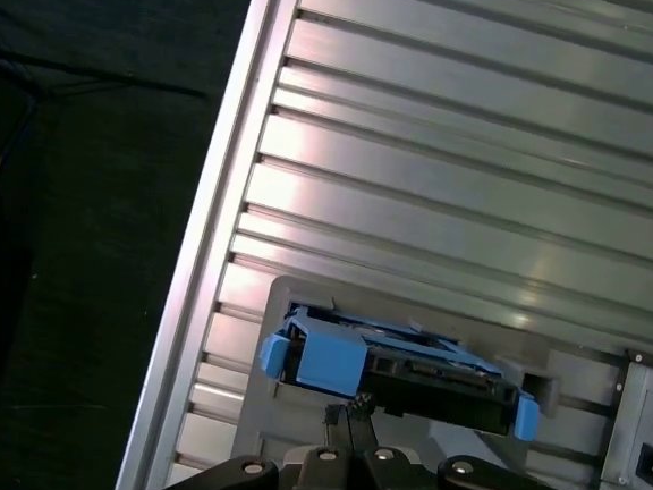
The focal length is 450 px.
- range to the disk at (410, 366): 19 centimeters
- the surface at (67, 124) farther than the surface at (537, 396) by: 83 centimeters
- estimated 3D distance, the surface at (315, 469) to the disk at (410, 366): 9 centimeters
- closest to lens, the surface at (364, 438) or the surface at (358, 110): The surface at (364, 438)
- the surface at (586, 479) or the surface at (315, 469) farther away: The surface at (586, 479)
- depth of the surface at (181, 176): 113 centimeters
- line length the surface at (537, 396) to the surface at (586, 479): 10 centimeters
